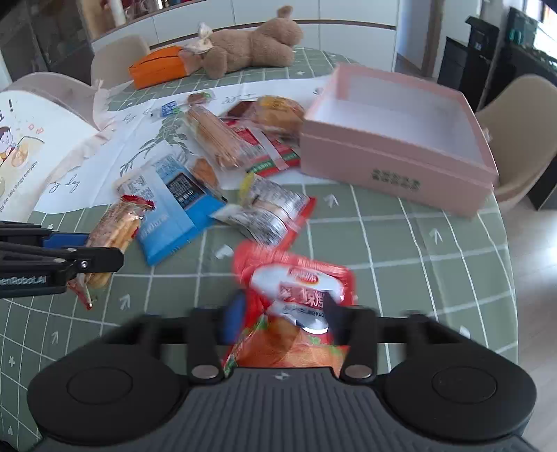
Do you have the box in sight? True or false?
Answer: True.
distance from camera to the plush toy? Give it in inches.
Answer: It's roughly 17.3 in from the lens.
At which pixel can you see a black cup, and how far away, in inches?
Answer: I don't see any black cup in this image.
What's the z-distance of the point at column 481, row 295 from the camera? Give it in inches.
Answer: Depth: 6.9 in.
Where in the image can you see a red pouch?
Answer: column 296, row 296
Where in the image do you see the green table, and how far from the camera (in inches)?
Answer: column 418, row 250, 8.3 in
